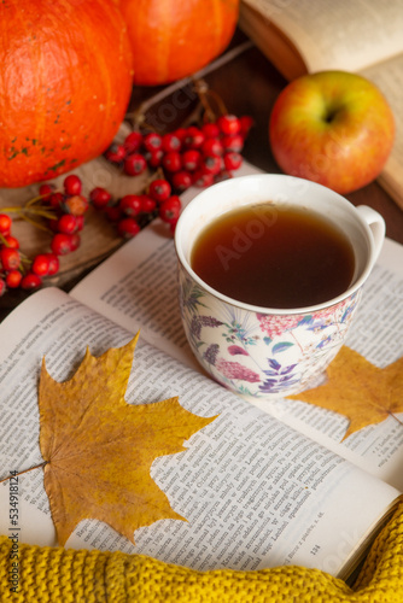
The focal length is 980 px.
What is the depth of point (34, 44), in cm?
50.3
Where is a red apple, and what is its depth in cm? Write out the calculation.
Location: (332, 129)
Edges: (273, 110), (391, 148)
Size in pixels = √((391 − 273)² + (148 − 110)²) = 124 px
Real size ≈ 7.3 cm
Depth = focal length × real size ÷ size in pixels = 980 × 7.3 ÷ 124 = 57.7 cm
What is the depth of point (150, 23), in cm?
58.9
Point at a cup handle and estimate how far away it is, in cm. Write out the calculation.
Location: (374, 227)
Edges: (367, 205), (375, 261)
Size in pixels = √((375 − 367)² + (261 − 205)²) = 57 px
Real size ≈ 2.7 cm
Depth = focal length × real size ÷ size in pixels = 980 × 2.7 ÷ 57 = 46.4 cm
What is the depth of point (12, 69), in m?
0.501
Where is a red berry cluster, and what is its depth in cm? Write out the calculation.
Location: (186, 152)
Edges: (106, 158), (243, 145)
Size in pixels = √((243 − 106)² + (158 − 145)²) = 138 px
Real size ≈ 8.2 cm
Depth = focal length × real size ÷ size in pixels = 980 × 8.2 ÷ 138 = 58.2 cm
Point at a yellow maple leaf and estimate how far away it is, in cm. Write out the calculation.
Location: (106, 445)
Edges: (101, 356), (116, 530)
Size in pixels = √((116 − 101)² + (530 − 356)²) = 175 px
Real size ≈ 8.1 cm
Depth = focal length × real size ÷ size in pixels = 980 × 8.1 ÷ 175 = 45.4 cm
